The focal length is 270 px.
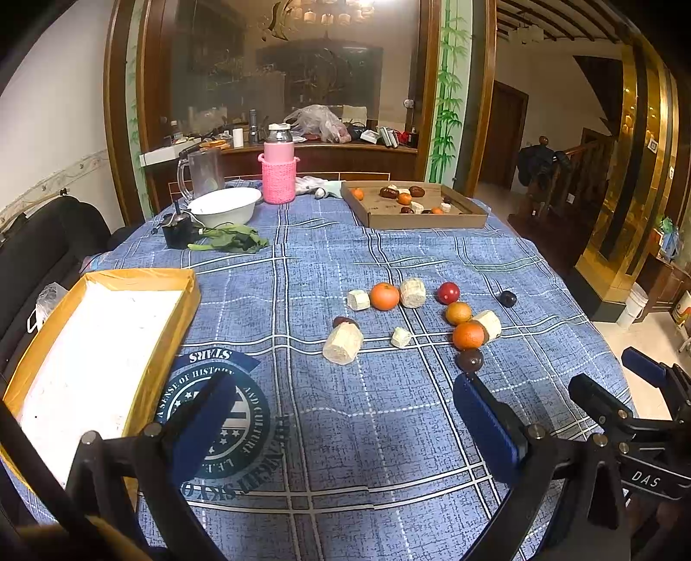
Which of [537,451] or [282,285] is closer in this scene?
[537,451]

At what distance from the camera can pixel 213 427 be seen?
8.0cm

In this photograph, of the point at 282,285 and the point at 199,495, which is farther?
the point at 282,285

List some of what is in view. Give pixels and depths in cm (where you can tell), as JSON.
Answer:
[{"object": "white bowl", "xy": [225, 206]}, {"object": "clear jug", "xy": [203, 173]}, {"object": "dark sofa", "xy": [48, 242]}, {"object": "pink bottle", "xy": [279, 171], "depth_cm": 51.8}, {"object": "brown cardboard tray", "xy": [428, 222], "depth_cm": 49.8}, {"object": "red fruit", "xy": [448, 293], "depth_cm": 32.1}]

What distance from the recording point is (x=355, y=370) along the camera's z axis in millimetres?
251

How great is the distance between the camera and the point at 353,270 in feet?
1.169

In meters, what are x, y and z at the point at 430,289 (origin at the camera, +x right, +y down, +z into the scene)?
(0.121, -0.010, 0.354)

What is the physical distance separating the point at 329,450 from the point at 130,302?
334mm

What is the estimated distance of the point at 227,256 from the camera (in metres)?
0.377

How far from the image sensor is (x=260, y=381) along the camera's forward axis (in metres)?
0.233

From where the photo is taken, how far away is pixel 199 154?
0.463 metres

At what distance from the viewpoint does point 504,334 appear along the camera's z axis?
29.2 centimetres

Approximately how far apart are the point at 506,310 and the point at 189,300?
16.43 inches

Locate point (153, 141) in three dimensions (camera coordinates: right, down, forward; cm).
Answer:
(-87.7, -72.2, 83.6)

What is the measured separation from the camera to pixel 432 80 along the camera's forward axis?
0.708 metres

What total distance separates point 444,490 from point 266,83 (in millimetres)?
1322

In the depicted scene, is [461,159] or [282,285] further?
[461,159]

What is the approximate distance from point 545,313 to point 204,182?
70.4 centimetres
